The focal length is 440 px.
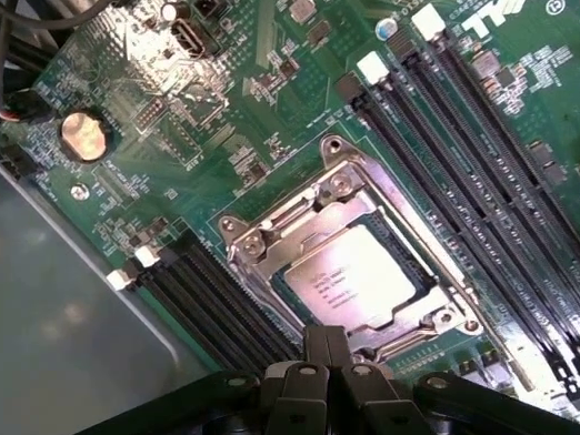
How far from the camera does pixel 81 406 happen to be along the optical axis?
0.536ft

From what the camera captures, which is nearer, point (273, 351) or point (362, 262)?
point (362, 262)

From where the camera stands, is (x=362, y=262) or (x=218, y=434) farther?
(x=362, y=262)

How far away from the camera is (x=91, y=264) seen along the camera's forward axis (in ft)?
0.66

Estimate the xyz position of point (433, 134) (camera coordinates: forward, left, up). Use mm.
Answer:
(152, -50, 29)

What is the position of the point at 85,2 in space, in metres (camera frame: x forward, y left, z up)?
(0.174, 0.083, 0.087)

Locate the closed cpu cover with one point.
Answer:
(288, 216)

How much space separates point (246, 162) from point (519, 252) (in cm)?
10.9

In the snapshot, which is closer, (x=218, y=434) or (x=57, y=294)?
(x=218, y=434)

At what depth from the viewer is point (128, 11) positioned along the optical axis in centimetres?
15.9

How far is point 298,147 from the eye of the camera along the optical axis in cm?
16.6

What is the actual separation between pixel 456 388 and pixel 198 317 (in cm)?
13.1

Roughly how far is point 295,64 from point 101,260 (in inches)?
4.97

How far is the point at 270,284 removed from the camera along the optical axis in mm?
187

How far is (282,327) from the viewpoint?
0.20 meters

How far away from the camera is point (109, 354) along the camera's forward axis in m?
0.18

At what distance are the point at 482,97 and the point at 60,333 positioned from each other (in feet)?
0.59

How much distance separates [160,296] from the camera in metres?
0.20
